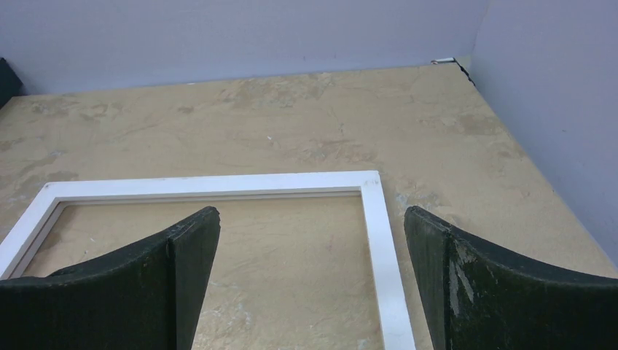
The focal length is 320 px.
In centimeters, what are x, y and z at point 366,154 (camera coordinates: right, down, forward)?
(5.7, -2.8, 35.5)

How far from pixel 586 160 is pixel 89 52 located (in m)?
0.645

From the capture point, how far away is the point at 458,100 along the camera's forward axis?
418 mm

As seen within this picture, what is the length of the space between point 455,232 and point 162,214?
28.3 centimetres

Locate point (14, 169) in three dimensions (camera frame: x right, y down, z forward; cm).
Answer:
(-34.4, -1.2, 35.8)

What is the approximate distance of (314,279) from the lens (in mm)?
259

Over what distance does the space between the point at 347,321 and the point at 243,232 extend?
0.398 ft

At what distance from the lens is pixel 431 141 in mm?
365

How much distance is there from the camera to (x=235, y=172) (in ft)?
1.126

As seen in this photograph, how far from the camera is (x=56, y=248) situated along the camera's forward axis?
287mm

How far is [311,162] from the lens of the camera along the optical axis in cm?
34.9

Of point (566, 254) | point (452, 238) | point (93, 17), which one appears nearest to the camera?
point (452, 238)

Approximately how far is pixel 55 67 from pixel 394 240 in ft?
1.800

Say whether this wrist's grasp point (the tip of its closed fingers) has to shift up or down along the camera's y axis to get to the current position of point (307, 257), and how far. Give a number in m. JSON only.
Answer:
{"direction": "down", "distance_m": 0.051}

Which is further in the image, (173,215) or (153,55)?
(153,55)

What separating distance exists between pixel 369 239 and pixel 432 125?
0.189 metres

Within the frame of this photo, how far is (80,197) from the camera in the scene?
1.029 ft

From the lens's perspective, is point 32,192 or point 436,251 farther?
point 32,192

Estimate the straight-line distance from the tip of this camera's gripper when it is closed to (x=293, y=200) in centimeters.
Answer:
16.7

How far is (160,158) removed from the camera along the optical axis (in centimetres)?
36.3

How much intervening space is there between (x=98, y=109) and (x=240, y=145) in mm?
229

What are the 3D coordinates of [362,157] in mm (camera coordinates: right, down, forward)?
(53, -26, 353)

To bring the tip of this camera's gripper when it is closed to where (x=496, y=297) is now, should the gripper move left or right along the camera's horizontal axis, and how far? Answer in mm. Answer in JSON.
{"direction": "right", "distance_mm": 45}

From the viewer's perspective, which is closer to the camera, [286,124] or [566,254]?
[566,254]

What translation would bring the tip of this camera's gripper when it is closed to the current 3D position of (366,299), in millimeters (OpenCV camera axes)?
(42, 78, 97)

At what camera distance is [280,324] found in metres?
0.236

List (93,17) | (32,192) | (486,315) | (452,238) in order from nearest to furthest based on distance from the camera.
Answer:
(486,315) → (452,238) → (32,192) → (93,17)
